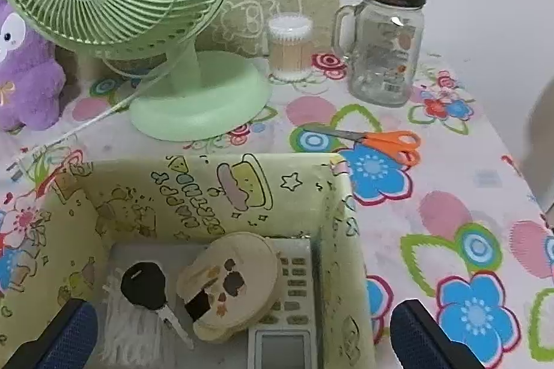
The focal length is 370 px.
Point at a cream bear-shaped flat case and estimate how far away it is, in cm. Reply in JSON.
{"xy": [231, 284], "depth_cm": 24.6}
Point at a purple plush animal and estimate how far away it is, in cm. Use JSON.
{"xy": [18, 65], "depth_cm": 38.8}
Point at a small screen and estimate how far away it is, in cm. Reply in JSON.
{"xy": [285, 356], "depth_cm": 21.7}
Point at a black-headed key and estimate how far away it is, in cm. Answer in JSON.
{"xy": [145, 284], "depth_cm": 24.1}
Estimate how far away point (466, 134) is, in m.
0.366
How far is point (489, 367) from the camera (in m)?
0.210
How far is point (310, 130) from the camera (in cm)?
39.0
